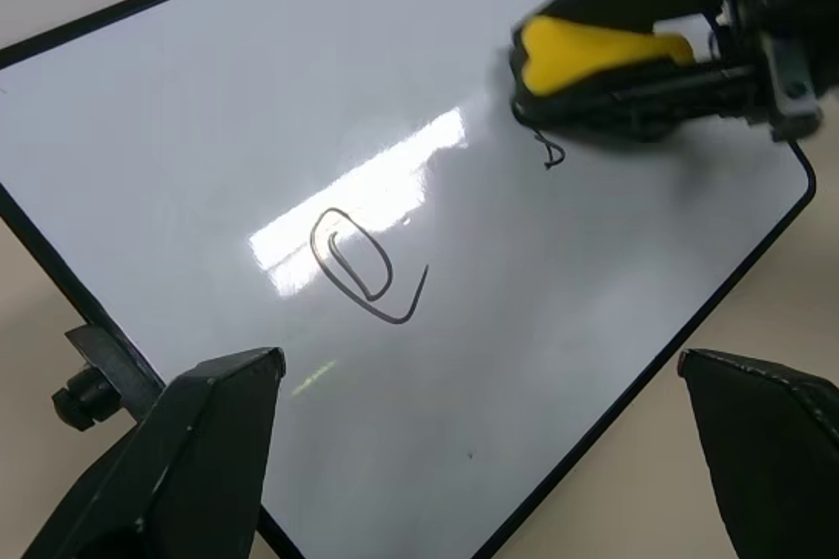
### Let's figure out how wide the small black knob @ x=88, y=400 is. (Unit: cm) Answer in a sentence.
The real-world width of the small black knob @ x=88, y=400 is close to 1.3 centimeters.

